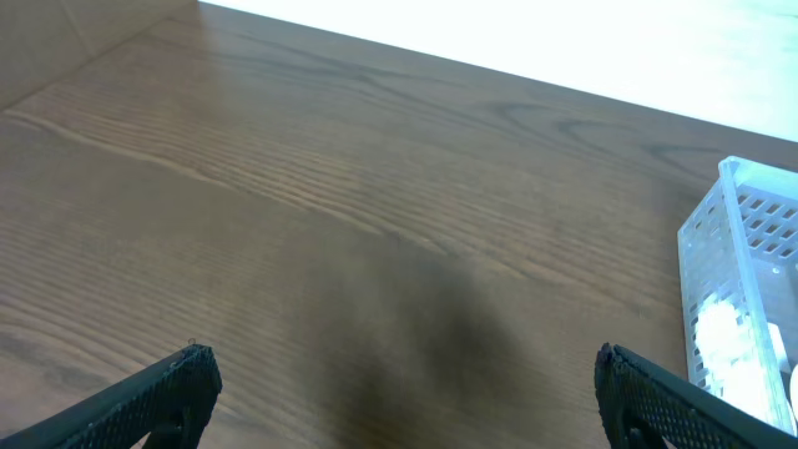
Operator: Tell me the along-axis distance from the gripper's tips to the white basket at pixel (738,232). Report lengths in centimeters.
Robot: I'd say 19.3 cm.
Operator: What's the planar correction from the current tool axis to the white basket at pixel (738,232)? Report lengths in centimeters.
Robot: Go 24.8 cm right and 6.3 cm down.
